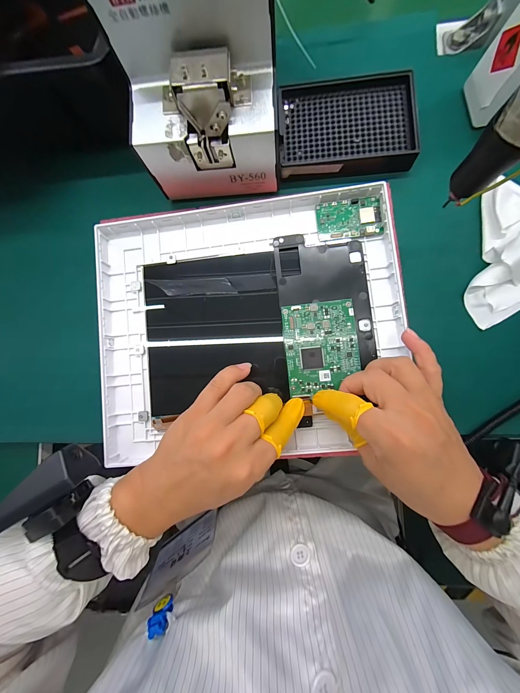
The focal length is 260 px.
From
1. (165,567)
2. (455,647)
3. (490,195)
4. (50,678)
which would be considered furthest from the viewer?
(165,567)

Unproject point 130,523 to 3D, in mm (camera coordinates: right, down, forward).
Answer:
(-95, 131, 193)

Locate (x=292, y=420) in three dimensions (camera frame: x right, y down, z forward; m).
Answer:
(0.027, 0.062, 0.221)

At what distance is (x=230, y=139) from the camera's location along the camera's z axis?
0.221 m

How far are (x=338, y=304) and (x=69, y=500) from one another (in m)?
0.273

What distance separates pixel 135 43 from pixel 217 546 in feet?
1.567

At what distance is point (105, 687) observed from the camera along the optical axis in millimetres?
191

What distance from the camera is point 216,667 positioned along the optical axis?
0.627 ft

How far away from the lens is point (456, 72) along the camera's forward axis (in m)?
0.276

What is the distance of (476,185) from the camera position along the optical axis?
0.198 meters

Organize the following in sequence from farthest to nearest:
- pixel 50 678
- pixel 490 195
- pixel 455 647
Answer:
pixel 490 195
pixel 50 678
pixel 455 647

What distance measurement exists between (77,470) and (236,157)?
293mm

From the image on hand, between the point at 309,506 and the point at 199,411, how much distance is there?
19.6 cm

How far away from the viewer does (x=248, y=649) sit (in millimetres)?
189

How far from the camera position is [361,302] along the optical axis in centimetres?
26.3

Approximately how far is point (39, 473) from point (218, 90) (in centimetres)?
31.4

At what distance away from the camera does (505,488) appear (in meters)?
0.185

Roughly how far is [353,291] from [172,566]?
35.6cm

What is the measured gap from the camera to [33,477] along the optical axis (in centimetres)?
18.9

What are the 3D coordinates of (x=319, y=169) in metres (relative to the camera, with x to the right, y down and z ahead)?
(0.063, -0.187, 0.277)

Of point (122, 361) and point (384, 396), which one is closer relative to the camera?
point (384, 396)

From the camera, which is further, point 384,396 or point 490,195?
point 490,195

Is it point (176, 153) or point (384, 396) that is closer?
point (384, 396)
